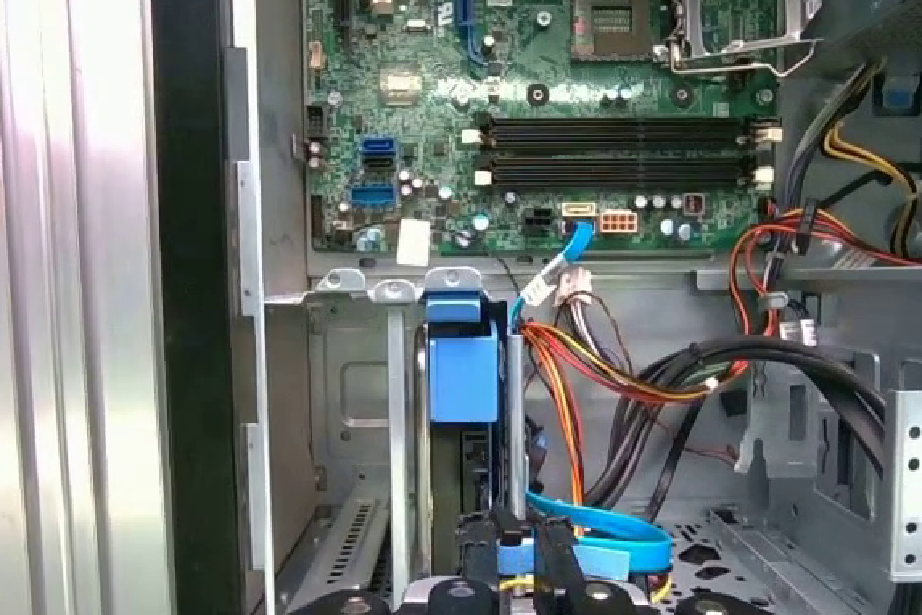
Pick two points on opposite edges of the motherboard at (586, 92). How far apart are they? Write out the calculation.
Actual size ≈ 25.0 cm
Opposite edges: (308, 92), (776, 92)
Size in the image = 776 - 308 = 468 px
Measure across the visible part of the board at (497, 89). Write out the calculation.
Actual size ≈ 24.9 cm
Opposite edges: (308, 89), (774, 89)
Size in the image = 774 - 308 = 466 px
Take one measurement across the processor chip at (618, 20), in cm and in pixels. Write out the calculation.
Actual size ≈ 4.2 cm
Opposite edges: (573, 20), (652, 20)
Size in the image = 652 - 573 = 79 px
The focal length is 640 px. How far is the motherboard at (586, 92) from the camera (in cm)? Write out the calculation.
Distance = focal length · actual size / size in the image = 640 · 25.0 / 468 = 34.2 cm
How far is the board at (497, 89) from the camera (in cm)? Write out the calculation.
Distance = focal length · actual size / size in the image = 640 · 24.9 / 466 = 34.2 cm
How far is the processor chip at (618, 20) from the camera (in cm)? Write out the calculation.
Distance = focal length · actual size / size in the image = 640 · 4.2 / 79 = 34.0 cm
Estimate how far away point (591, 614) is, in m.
0.104
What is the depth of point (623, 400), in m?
0.316
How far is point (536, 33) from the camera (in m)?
0.337
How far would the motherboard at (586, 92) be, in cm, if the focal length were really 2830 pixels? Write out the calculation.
Distance = focal length · actual size / size in the image = 2830 · 25.0 / 468 = 151.2 cm
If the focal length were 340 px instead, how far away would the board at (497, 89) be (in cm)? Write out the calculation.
Distance = focal length · actual size / size in the image = 340 · 24.9 / 466 = 18.2 cm
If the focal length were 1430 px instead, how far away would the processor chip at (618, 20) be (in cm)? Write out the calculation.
Distance = focal length · actual size / size in the image = 1430 · 4.2 / 79 = 76.0 cm
